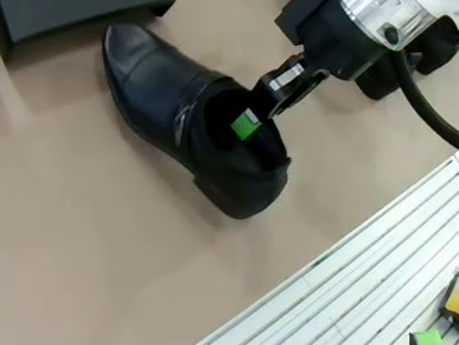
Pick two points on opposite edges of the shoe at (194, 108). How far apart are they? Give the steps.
Physical size ≈ 10.2 cm
Edges: (159, 148), (225, 76)
Size in the image = sqrt((225 - 159)^2 + (148 - 76)^2) = 98 px
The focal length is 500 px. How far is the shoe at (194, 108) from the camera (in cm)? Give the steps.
Distance from the camera = focal length * physical size / size in the image = 500 * 10.2 / 98 = 52.0 cm
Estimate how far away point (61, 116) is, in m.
0.531
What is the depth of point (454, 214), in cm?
95.1
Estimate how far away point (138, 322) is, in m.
0.494
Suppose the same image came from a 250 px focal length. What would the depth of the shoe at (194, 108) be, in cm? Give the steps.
Distance from the camera = focal length * physical size / size in the image = 250 * 10.2 / 98 = 26.0 cm
